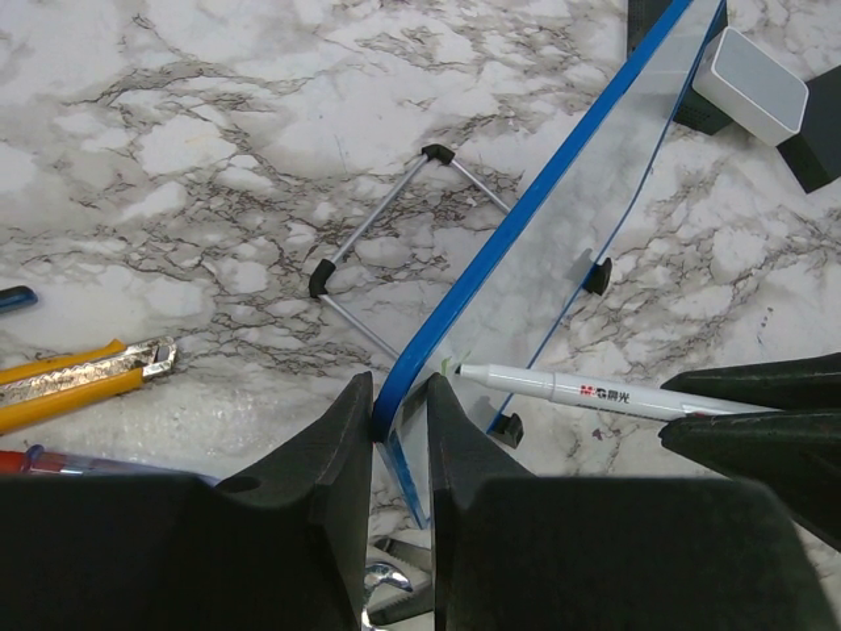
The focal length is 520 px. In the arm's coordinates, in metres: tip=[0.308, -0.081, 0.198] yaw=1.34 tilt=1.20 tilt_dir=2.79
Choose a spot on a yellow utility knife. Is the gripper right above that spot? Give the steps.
Yellow utility knife: pixel (40, 391)
Going straight down, the gripper lands at: (401, 387)
Offset right in the picture ≈ -0.150 m
Offset up in the picture ≈ 0.018 m
Picture right, in the arm's axes = (cos(yaw), sin(yaw)) = (cos(1.34), sin(1.34)) = (0.229, 0.973)
Picture up, in the arm's axes = (-sin(yaw), cos(yaw)) = (-0.973, 0.229)
Move = offset right × picture right + offset up × picture up = -0.150 × (0.229, 0.973) + 0.018 × (-0.973, 0.229) = (-0.052, -0.142) m
Goal = tip + move = (0.308, -0.081) + (-0.052, -0.142) = (0.256, -0.223) m
Distance to move = √((-0.052)² + (-0.142)²) = 0.151 m
Lined up (within 0.02 m)? 0.151 ≥ 0.02, so no
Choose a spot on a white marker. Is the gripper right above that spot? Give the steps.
White marker: pixel (561, 388)
Going straight down, the gripper lands at: (401, 387)
Offset right in the picture ≈ 0.050 m
Offset up in the picture ≈ 0.001 m
Picture right, in the arm's axes = (cos(yaw), sin(yaw)) = (cos(1.34), sin(1.34)) = (0.229, 0.973)
Picture up, in the arm's axes = (-sin(yaw), cos(yaw)) = (-0.973, 0.229)
Move = offset right × picture right + offset up × picture up = 0.050 × (0.229, 0.973) + 0.001 × (-0.973, 0.229) = (0.010, 0.049) m
Goal = tip + move = (0.308, -0.081) + (0.010, 0.049) = (0.318, -0.032) m
Distance to move = √(0.010² + 0.049²) = 0.050 m
Lined up (within 0.02 m)? 0.050 ≥ 0.02, so no
